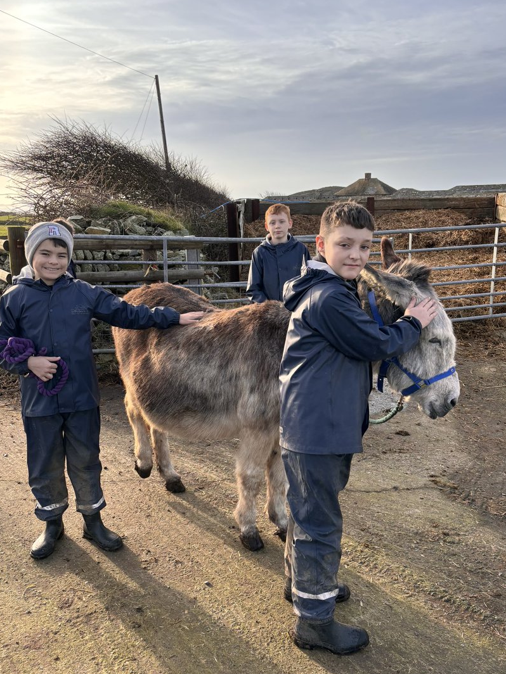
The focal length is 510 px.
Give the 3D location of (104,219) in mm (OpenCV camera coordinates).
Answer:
(-2547, -2016, 8802)

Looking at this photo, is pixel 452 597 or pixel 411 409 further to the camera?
pixel 411 409

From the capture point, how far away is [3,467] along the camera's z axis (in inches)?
180

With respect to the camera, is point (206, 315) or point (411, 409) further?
point (411, 409)

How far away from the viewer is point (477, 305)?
28.1 feet

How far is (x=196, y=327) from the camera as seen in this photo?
3580 mm

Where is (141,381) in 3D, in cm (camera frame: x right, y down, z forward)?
(-82, 32, 375)

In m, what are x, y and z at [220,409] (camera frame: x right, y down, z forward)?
(-0.22, 0.48, 3.37)

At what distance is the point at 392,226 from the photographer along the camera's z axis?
12.6 metres

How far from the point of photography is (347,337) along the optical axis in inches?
89.5

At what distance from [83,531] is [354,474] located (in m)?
2.25

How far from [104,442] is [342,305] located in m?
3.65

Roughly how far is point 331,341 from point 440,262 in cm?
973

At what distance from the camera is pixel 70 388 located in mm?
3254

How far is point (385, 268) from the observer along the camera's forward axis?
119 inches

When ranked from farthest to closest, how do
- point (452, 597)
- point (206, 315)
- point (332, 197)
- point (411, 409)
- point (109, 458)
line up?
point (332, 197), point (411, 409), point (109, 458), point (206, 315), point (452, 597)

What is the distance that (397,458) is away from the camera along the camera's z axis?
476 centimetres

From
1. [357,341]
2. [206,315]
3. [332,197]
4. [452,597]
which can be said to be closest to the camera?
[357,341]

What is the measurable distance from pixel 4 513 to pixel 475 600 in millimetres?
3277

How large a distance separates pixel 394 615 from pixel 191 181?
16.9 metres

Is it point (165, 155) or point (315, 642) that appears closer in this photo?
point (315, 642)

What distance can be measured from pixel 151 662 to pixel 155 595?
0.50 m

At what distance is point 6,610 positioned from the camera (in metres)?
2.85
